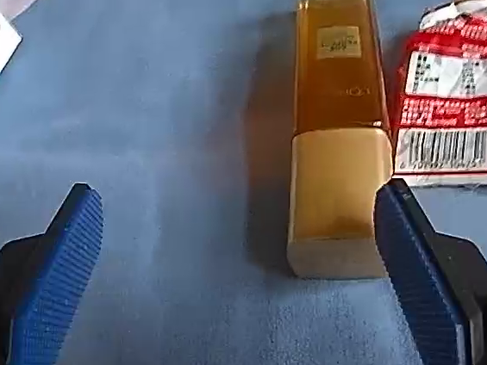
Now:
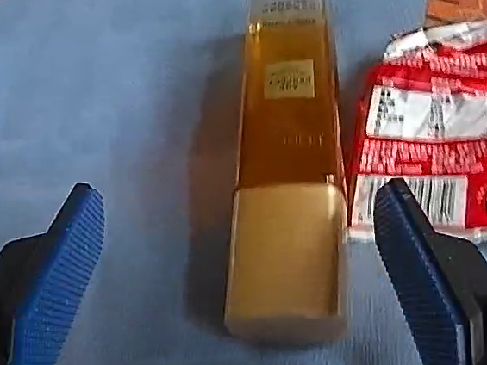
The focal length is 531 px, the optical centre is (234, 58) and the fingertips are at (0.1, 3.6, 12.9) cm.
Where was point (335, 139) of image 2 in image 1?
[381, 94]
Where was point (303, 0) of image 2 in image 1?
out of view
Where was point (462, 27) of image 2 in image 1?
out of view
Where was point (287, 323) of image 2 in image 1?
[345, 252]
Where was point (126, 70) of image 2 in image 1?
[177, 48]
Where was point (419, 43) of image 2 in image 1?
[450, 15]
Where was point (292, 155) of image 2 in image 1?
[344, 105]
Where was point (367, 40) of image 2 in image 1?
[404, 14]
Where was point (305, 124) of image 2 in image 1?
[354, 80]
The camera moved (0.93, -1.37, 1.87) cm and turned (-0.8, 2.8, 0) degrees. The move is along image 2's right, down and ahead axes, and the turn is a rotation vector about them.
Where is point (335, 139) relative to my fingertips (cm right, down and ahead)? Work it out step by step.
Same point in image 1: (381, 94)
Lens distortion: small
With the camera's turn undone = (381, 94) rotated by (0.8, -2.8, 0) degrees = (353, 86)
Parallax in y = 86 - 139 = -53 px
Pixels from centre = 86 - 58 = 28 px
Depth = (focal length · move down - pixels from centre · move ahead) / parallax = (531 · (-1.37) - 28 · 1.87) / (-53) = (-727.47 - 52.36) / (-53) = -779.83 / (-53) = 14.7 cm
Right of the camera = (x - centre x) · depth / focal length = (335 - 234) · 14.7 / 531 = 2.8 cm
Down from the camera = (y - centre y) · depth / focal length = (139 - 58) · 14.7 / 531 = 2.2 cm
From the fingertips = (right, down, depth) - fingertips = (2.8, 2.2, 14.7) - (0.1, 3.6, 12.9) = (2.7, -1.4, 1.8) cm
Between the fingers? no
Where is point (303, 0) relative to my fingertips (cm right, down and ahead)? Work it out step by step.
Same point in image 1: out of view, so can't triangulate
Estimated depth ≈ 18.0 cm
Right of the camera = (x - centre x) · depth / focal length = (303 - 234) · 18.0 / 531 = 2.3 cm
Down from the camera = (y - centre y) · depth / focal length = (0 - 58) · 18.0 / 531 = -2.0 cm
From the fingertips = (right, down, depth) - fingertips = (2.3, -2.0, 18.0) - (0.1, 3.6, 12.9) = (2.2, -5.6, 5.1) cm
Between the fingers? no
